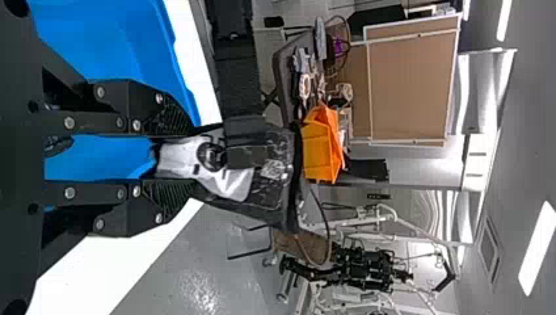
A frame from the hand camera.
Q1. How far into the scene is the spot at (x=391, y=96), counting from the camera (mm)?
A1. 3214 millimetres

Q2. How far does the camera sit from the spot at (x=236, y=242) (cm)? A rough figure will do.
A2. 225 centimetres

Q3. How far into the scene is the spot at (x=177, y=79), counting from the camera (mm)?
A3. 474 millimetres

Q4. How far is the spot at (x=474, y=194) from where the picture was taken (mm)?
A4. 4489 millimetres

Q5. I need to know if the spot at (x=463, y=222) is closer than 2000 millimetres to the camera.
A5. No

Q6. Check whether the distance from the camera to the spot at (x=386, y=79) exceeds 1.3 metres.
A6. Yes

